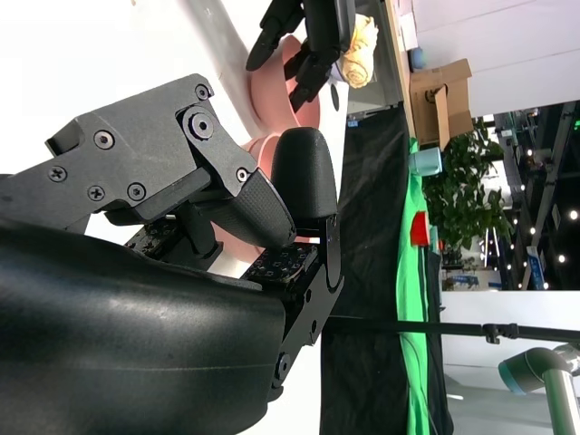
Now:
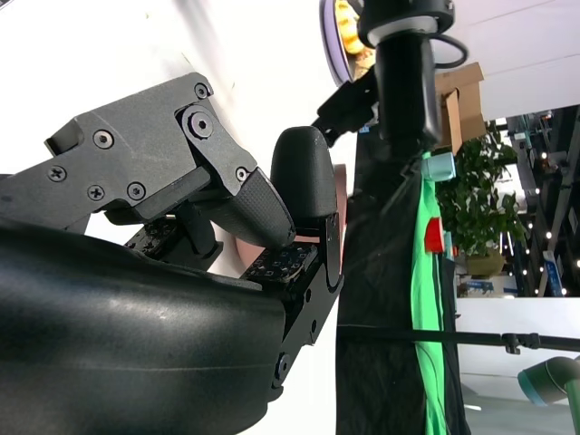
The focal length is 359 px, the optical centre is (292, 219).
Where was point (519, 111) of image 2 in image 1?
[507, 109]
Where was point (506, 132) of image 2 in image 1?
[493, 129]
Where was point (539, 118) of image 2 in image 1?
[526, 115]
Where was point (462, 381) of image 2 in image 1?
[445, 371]
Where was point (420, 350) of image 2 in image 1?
[405, 340]
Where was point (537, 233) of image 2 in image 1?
[522, 228]
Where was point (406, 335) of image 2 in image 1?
[391, 326]
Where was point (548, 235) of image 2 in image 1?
[532, 230]
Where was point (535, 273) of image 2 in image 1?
[518, 267]
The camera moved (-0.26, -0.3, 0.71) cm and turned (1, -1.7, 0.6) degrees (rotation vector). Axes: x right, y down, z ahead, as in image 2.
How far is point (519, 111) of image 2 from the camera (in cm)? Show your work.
Same point in image 1: (507, 109)
Lens distortion: small
Corrected for the turn = (507, 109) rotated by (-1, 1.7, -0.6) degrees = (519, 112)
Disparity in y = 112 − 111 = 1 px, too small to triangulate
Depth ≈ 202.4 cm
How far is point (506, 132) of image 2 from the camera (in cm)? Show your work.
Same point in image 1: (493, 129)
Lens distortion: small
Corrected for the turn = (493, 129) rotated by (-1, 1.7, -0.6) degrees = (505, 132)
Disparity in x = 505 − 506 = -1 px, too small to triangulate
Depth ≈ 400.2 cm
